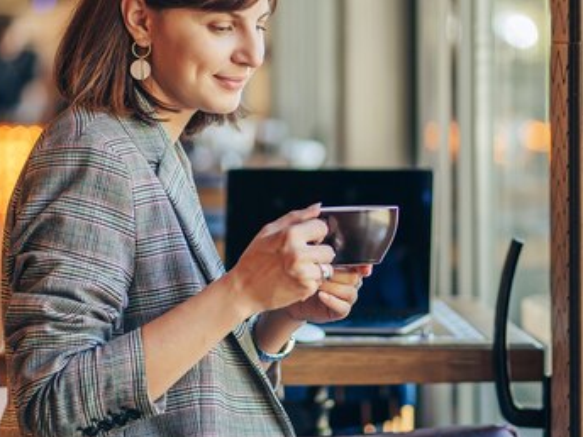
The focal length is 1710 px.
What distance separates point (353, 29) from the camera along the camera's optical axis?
232 inches

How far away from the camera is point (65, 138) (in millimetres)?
2062

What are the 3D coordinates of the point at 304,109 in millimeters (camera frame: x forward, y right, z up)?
(9913, 74, 632)

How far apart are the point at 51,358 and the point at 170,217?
0.26 metres

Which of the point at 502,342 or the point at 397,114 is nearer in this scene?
the point at 502,342

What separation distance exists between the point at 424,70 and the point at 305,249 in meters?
3.81

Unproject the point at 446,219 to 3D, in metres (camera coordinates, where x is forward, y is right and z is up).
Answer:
(5.00, 0.45, 0.00)

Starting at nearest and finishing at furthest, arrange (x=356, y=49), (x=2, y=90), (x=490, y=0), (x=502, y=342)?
(x=502, y=342), (x=490, y=0), (x=356, y=49), (x=2, y=90)

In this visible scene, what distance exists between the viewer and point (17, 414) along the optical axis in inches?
79.5

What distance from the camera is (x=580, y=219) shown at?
2.57 meters

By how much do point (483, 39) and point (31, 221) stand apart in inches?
106

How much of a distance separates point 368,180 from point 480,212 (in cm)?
159

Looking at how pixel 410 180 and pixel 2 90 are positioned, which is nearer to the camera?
pixel 410 180

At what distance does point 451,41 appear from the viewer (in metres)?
5.04

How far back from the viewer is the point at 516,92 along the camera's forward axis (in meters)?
4.01

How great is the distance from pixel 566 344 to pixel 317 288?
0.80 meters

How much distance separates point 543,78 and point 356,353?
931 millimetres

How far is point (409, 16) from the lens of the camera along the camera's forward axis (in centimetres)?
588

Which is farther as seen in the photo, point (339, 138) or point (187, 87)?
point (339, 138)

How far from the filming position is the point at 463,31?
15.6 feet

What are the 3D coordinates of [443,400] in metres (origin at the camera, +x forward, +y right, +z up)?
(4.93, 0.44, -0.52)

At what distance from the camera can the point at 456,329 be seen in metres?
3.24

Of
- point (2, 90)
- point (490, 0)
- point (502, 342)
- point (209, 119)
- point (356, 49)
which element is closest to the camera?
point (209, 119)
